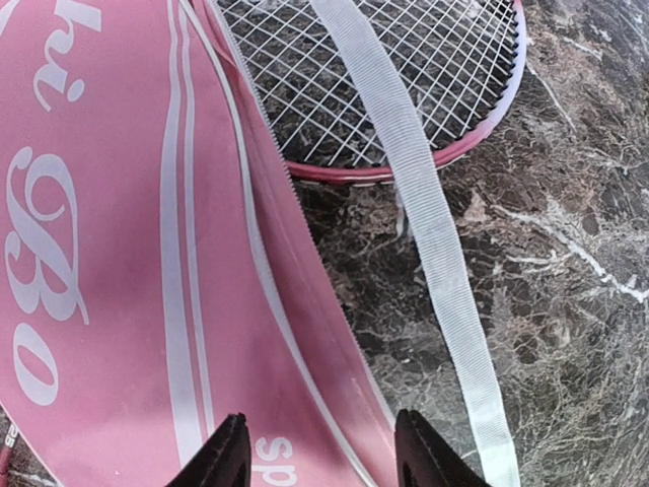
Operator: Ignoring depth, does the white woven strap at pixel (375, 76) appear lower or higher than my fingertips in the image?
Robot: higher
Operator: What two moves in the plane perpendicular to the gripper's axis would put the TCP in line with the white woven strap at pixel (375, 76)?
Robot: 25 mm to the right, 98 mm up
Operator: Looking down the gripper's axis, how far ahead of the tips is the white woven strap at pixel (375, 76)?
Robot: ~105 mm
